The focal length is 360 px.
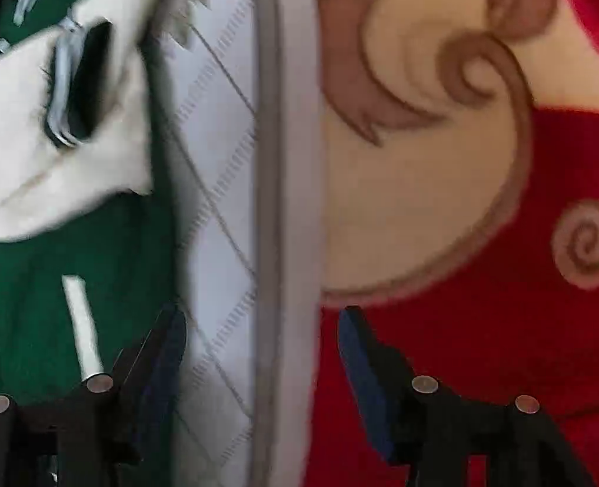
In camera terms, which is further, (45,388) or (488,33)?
(45,388)

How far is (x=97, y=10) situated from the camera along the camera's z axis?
21.4cm

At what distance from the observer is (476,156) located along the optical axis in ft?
0.545

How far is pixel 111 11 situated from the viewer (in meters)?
0.210

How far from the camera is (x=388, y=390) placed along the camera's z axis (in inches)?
3.19

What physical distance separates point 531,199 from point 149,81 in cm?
24.5

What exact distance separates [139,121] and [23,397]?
314 mm

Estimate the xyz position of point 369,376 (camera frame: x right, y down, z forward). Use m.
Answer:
(0.018, 0.034, 0.088)

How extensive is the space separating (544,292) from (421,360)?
76 mm

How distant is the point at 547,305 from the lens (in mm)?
158

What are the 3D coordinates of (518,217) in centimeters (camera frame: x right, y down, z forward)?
(11.3, -1.1, 16.2)

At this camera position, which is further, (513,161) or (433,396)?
(513,161)

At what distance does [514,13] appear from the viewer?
0.483 ft

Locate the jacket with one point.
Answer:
[29, 268]

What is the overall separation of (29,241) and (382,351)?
301 millimetres

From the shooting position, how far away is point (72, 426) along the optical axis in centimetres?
5.9

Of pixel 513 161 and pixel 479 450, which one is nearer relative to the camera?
pixel 479 450

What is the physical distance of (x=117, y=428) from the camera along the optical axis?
64mm
